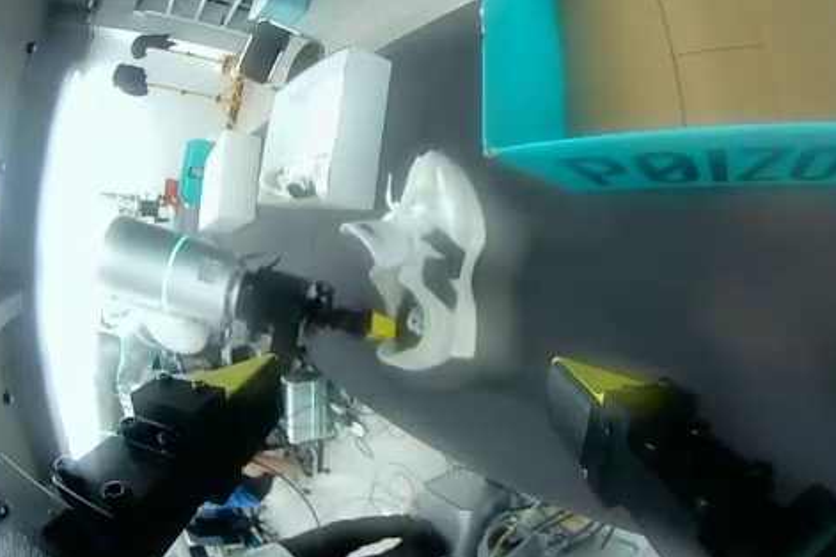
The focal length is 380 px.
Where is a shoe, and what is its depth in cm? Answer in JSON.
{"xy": [425, 245], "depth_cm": 45.0}
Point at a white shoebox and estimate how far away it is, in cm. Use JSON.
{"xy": [347, 86], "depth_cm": 60.8}
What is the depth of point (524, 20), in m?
0.344
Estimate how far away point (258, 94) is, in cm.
381.2
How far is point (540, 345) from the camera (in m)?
0.402
